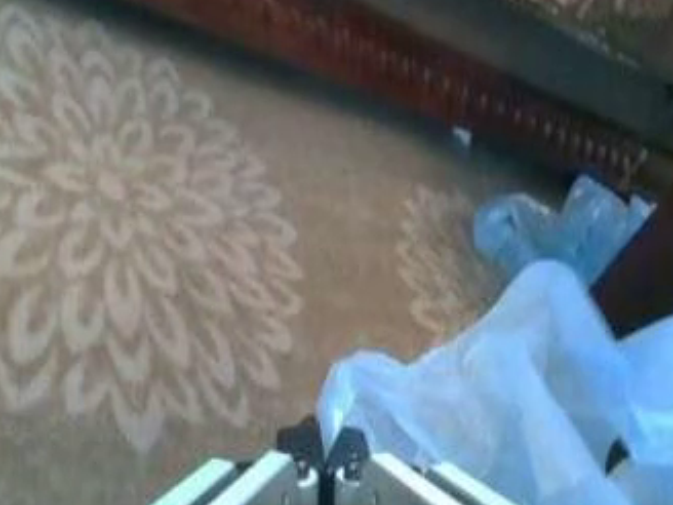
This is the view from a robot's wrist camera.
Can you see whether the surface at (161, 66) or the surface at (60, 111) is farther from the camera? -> The surface at (161, 66)
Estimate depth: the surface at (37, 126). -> 650 millimetres
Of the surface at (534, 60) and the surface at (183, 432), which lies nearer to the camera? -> The surface at (183, 432)
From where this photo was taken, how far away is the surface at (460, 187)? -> 1110 millimetres
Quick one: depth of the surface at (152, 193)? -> 691 millimetres
